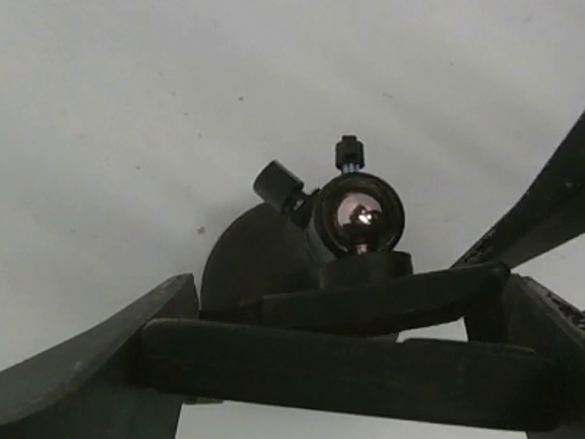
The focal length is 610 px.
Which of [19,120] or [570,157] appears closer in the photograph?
[570,157]

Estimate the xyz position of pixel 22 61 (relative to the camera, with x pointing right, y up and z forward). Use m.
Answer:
(-0.156, 0.093, 0.369)

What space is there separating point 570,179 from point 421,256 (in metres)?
0.210

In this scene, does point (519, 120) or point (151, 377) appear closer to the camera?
point (151, 377)

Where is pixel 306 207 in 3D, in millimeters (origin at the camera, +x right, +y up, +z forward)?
(5, 4, 204)

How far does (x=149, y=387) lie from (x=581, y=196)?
11.2 centimetres

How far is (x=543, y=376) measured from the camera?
10.1 centimetres

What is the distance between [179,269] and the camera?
34.3cm

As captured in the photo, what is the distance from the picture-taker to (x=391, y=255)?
0.164m

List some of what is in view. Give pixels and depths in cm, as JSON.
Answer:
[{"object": "clamp plate", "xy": [379, 297], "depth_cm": 15.3}, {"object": "black phone", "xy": [342, 376], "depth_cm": 10.3}]

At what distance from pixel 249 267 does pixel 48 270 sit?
0.106 metres

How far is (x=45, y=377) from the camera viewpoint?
0.092 meters

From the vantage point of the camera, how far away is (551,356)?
4.24 inches

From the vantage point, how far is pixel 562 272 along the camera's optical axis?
1.178ft

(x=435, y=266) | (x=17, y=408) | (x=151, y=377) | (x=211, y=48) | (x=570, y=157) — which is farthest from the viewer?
(x=211, y=48)

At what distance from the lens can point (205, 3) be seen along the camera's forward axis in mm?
388

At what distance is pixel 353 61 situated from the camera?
0.385 metres

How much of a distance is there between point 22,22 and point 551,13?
346 millimetres
